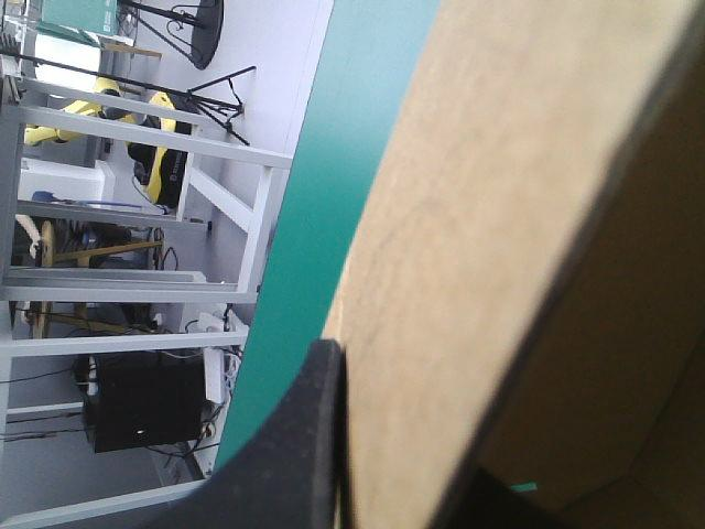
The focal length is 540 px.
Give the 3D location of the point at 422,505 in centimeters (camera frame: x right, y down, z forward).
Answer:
(0.7, 2.7, 5.5)

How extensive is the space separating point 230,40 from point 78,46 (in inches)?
44.75

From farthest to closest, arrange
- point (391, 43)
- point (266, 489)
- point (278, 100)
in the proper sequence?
point (278, 100) > point (391, 43) > point (266, 489)

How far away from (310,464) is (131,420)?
269.7cm

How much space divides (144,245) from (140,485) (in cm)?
144.7

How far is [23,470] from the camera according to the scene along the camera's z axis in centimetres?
271.5

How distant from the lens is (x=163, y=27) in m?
3.833

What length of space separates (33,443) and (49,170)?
2091 millimetres

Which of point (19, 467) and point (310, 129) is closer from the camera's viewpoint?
point (310, 129)

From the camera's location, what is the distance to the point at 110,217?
322.2 centimetres

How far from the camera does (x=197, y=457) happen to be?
104.95 inches

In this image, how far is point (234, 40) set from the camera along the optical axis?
2962mm

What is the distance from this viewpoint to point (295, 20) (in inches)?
93.64

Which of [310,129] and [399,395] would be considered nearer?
[399,395]

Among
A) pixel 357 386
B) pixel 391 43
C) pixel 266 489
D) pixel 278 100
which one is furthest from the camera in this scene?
pixel 278 100

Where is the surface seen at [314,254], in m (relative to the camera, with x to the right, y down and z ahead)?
(-0.030, 0.015, 0.490)

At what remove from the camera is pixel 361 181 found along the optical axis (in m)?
0.440

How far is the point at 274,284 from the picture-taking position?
55.0 cm

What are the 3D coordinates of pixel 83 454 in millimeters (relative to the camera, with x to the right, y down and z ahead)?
(-1386, 1139, 2881)

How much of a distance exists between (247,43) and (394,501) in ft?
9.755

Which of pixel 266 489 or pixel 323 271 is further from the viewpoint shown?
pixel 323 271

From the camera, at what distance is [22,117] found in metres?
1.830

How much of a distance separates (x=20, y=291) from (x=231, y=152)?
980mm
